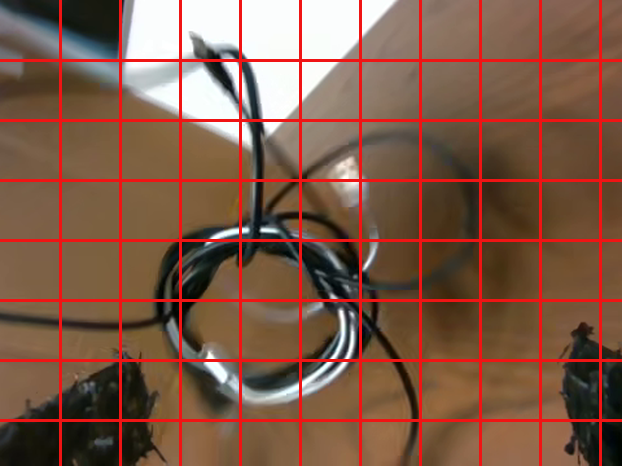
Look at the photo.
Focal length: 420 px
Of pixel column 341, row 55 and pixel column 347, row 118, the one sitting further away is pixel column 341, row 55.
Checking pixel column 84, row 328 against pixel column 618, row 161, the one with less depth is pixel column 618, row 161.
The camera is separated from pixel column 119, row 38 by 88 cm.
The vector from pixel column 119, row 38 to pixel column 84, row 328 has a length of 60 cm.
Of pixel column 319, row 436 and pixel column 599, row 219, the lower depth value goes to pixel column 599, row 219.
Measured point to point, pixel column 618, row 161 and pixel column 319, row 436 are 32 cm apart.
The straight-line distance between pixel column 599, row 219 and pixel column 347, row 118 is 41 cm.
